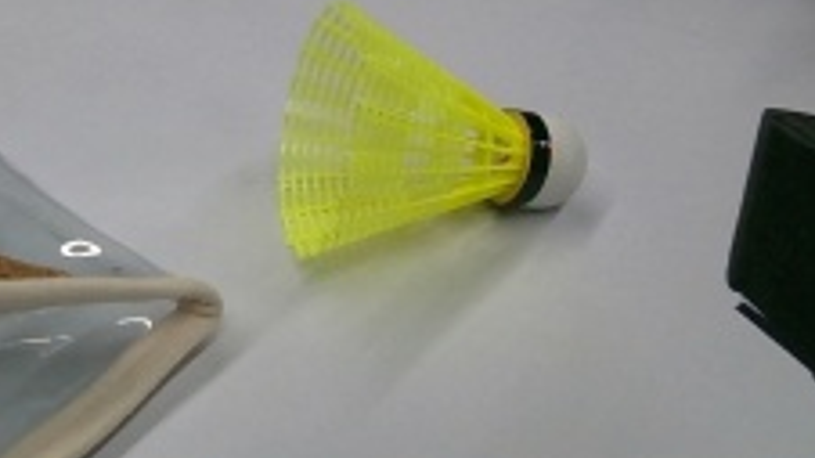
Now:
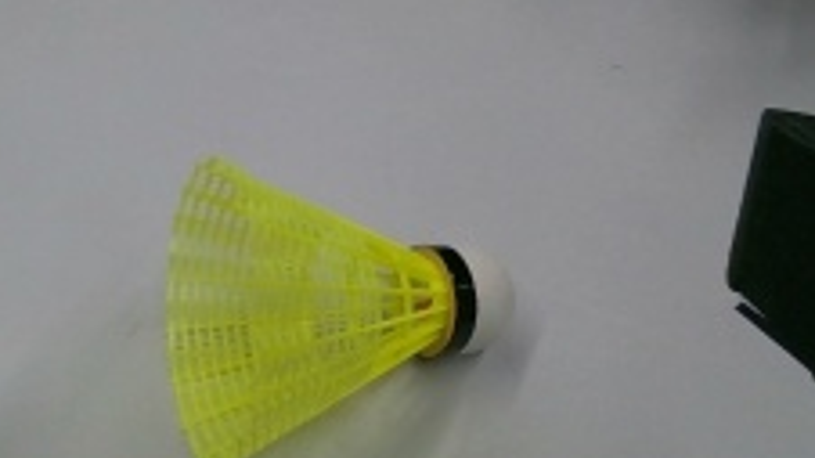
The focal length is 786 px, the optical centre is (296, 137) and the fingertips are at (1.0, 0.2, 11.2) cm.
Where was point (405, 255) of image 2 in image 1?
[494, 114]
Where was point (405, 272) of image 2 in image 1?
[491, 129]
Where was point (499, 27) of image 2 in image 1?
[583, 5]
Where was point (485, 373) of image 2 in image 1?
[557, 229]
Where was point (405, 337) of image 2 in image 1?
[483, 182]
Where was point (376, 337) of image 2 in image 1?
[456, 177]
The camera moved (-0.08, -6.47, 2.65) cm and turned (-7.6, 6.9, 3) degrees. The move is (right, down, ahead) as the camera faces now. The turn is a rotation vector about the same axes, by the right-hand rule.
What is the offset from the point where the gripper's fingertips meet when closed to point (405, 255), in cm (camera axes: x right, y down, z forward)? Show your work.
In image 1: (494, 114)
Lens distortion: small
Corrected for the turn = (494, 114) rotated by (7.6, -6.9, -3) degrees = (394, 2)
Disparity in y = 2 − 255 = -253 px
Pixels from centre = 2 − 137 = -135 px
Depth = (focal length × move down − pixels from centre × move ahead) / disparity = (786 × (-6.47) − (-135) × 2.65) / (-253) = (-5085.42 − (-357.75)) / (-253) = -4727.67 / (-253) = 18.7 cm
Right of the camera = (x − centre x) × depth / focal length = (405 − 296) × 18.7 / 786 = 2.6 cm
Down from the camera = (y − centre y) × depth / focal length = (255 − 137) × 18.7 / 786 = 2.8 cm
Offset = (right, down, depth) − fingertips = (2.6, 2.8, 18.7) − (1.0, 0.2, 11.2) = (1.6, 2.6, 7.5) cm
Is that point where the fingertips would close? no
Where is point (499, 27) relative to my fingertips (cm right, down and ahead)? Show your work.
In image 1: (583, 5)
Lens distortion: small
Corrected for the turn = (583, 5) rotated by (7.6, -6.9, -3) degrees = (477, -111)
Disparity in y = -111 − 27 = -138 px
Pixels from centre = -111 − 137 = -248 px
Depth = (focal length × move down − pixels from centre × move ahead) / disparity = (786 × (-6.47) − (-248) × 2.65) / (-138) = (-5085.42 − (-657.2)) / (-138) = -4428.22 / (-138) = 32.1 cm
Right of the camera = (x − centre x) × depth / focal length = (499 − 296) × 32.1 / 786 = 8.3 cm
Down from the camera = (y − centre y) × depth / focal length = (27 − 137) × 32.1 / 786 = -4.5 cm
Offset = (right, down, depth) − fingertips = (8.3, -4.5, 32.1) − (1.0, 0.2, 11.2) = (7.3, -4.7, 20.9) cm
Is that point where the fingertips would close? no
